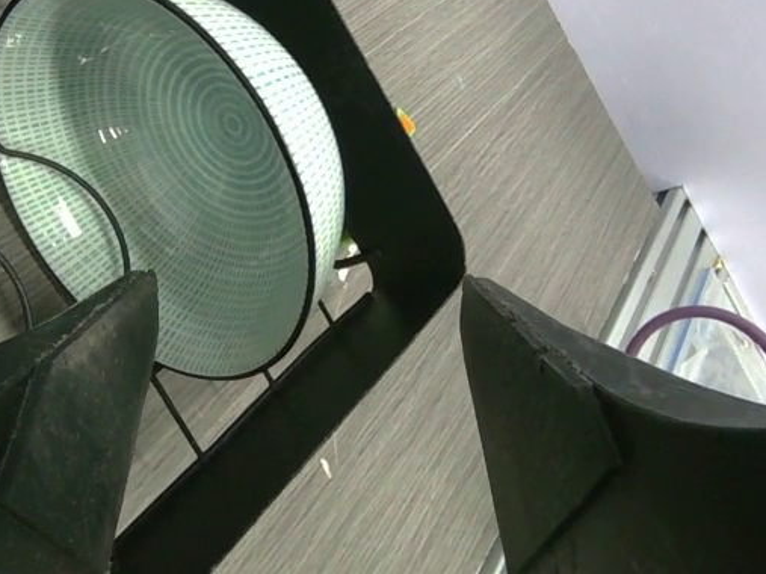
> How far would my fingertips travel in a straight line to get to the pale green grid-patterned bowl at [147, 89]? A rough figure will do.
About 8 centimetres
